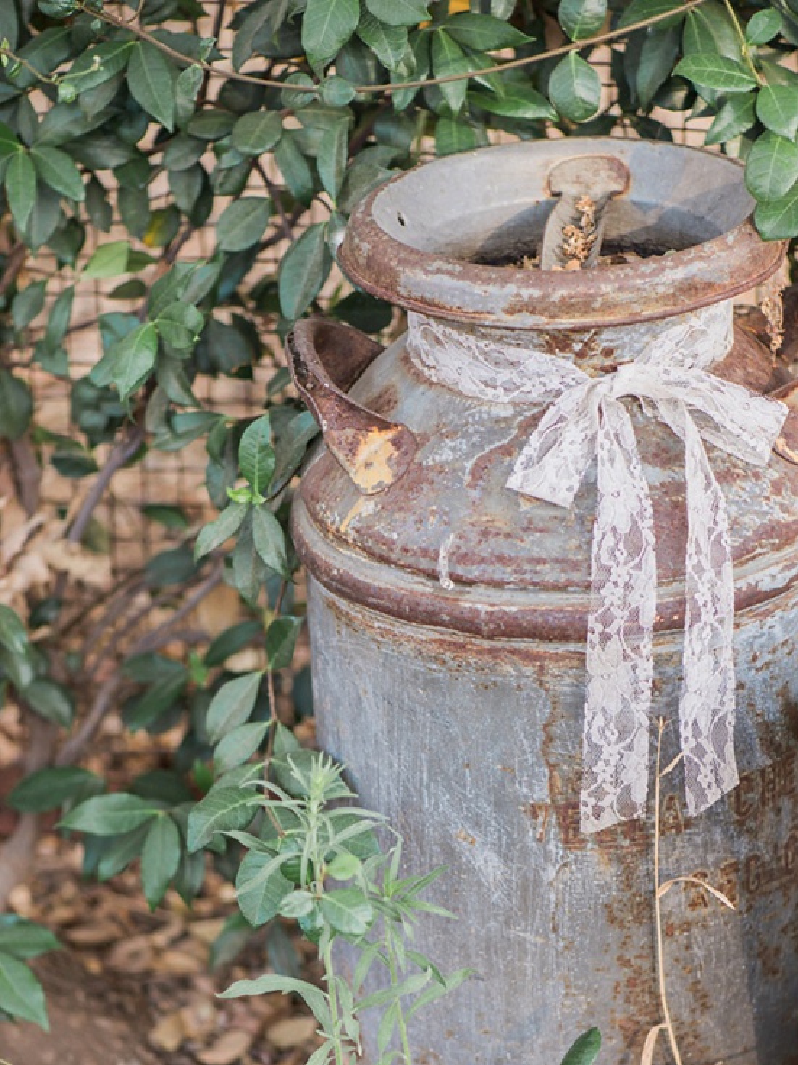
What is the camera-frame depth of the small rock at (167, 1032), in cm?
242.0
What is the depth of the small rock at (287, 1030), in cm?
240.6
